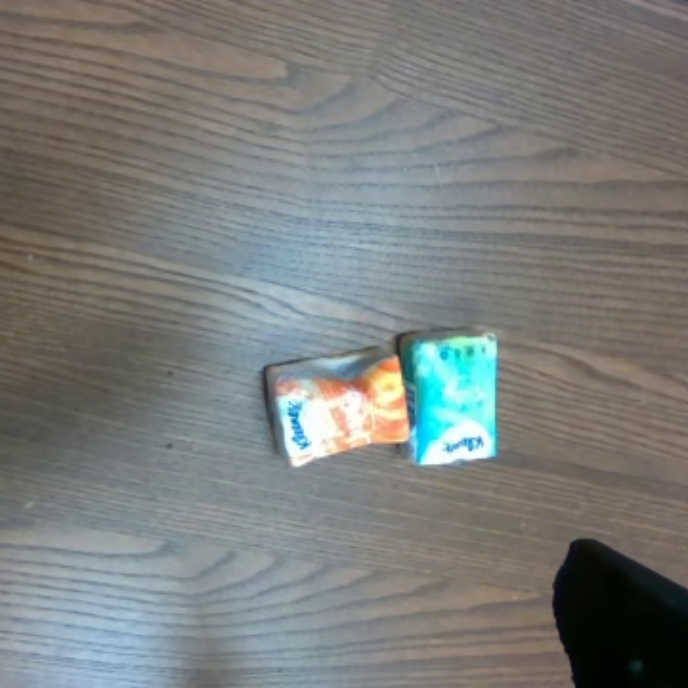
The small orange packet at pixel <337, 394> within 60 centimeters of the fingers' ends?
Yes
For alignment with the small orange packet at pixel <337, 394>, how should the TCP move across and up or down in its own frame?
4.2 centimeters right; 10.2 centimeters down
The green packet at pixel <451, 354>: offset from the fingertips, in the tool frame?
10.7 centimeters right; 8.6 centimeters down; 24.1 centimeters forward
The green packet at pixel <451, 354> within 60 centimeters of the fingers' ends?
Yes
